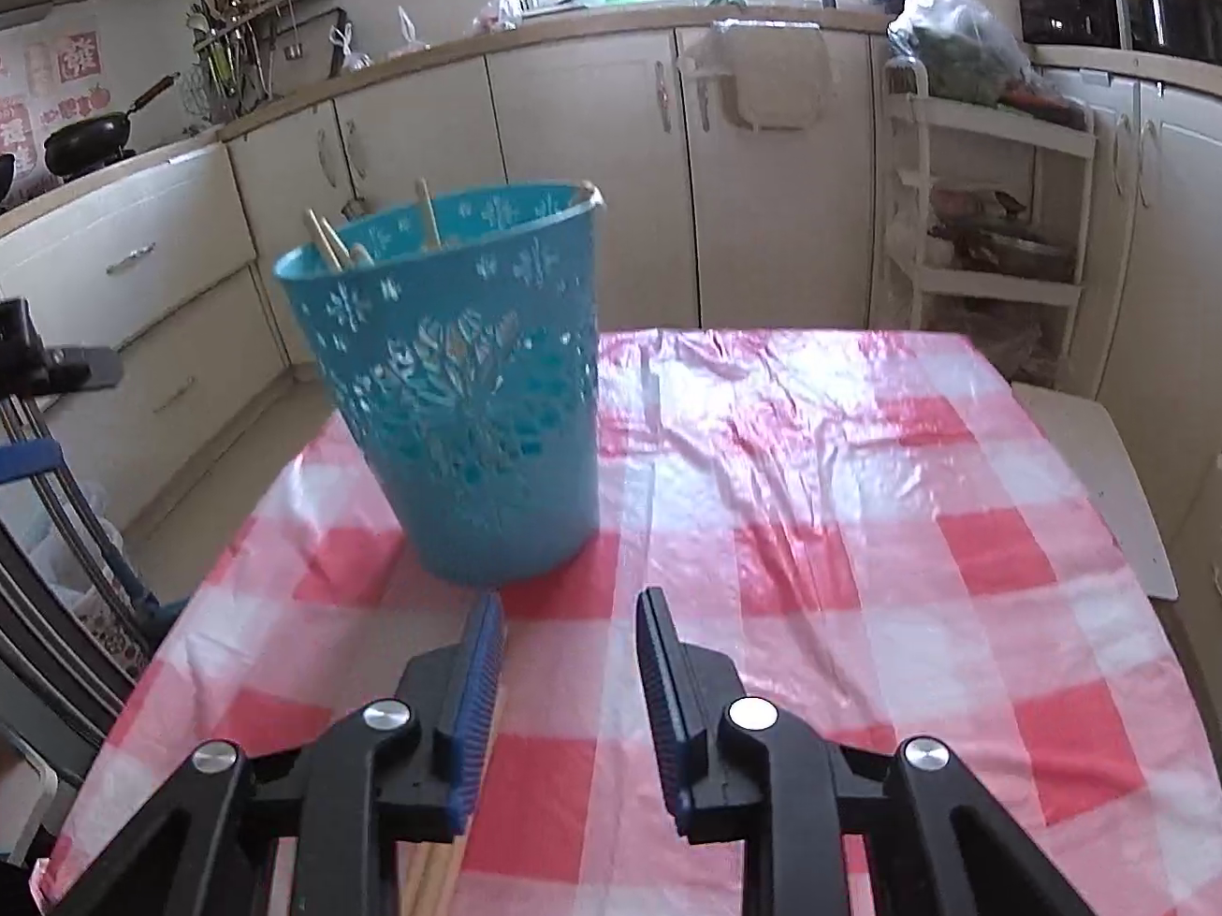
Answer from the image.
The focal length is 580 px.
Q: Is the teal cut-out basket near 469,383 nearer the camera than the white trolley rack near 991,213, or is it the reverse?
A: teal cut-out basket
Q: How far apart, point to point, are the teal cut-out basket near 469,383 and the red-and-white checked tablecloth near 851,588 in cm? Digits only.
A: 18.0
Q: Compute the depth of the red-and-white checked tablecloth near 851,588 in camera coordinates. Measure in cm. Digits only.
A: 22.6
Q: Any idea how wide the teal cut-out basket near 469,383 is in cm? Digits only.
A: 10.8
